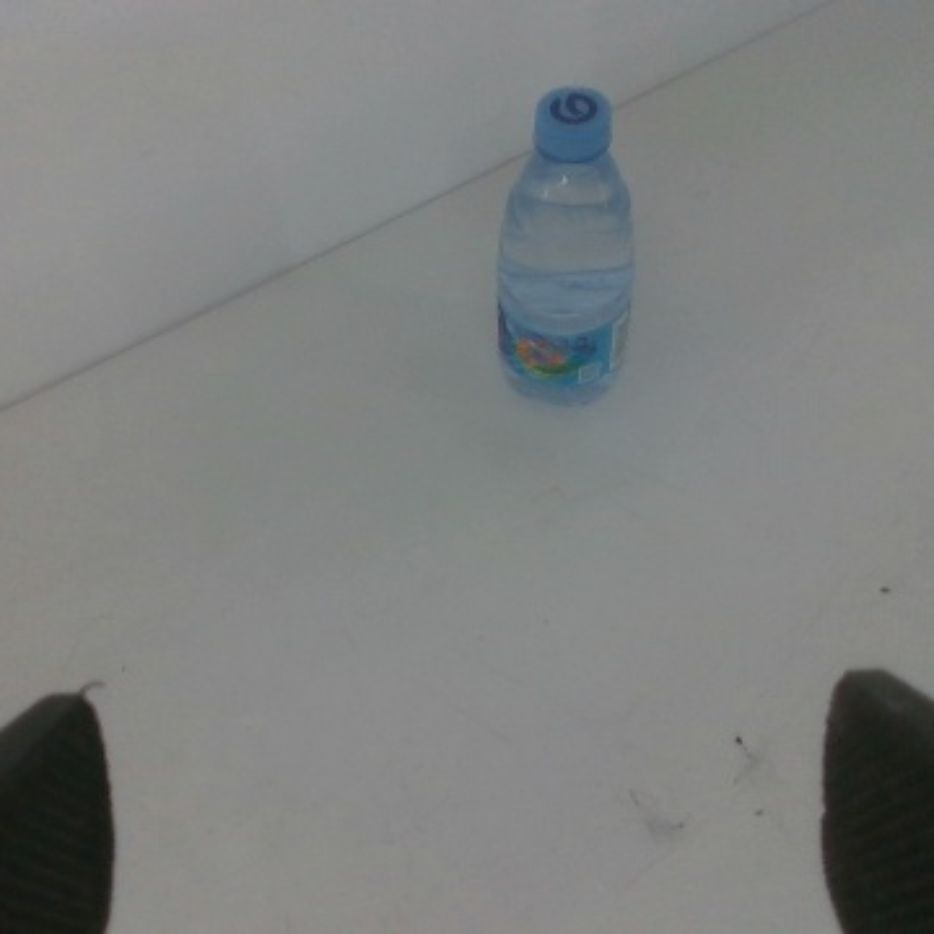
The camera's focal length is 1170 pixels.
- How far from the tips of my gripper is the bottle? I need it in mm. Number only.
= 412
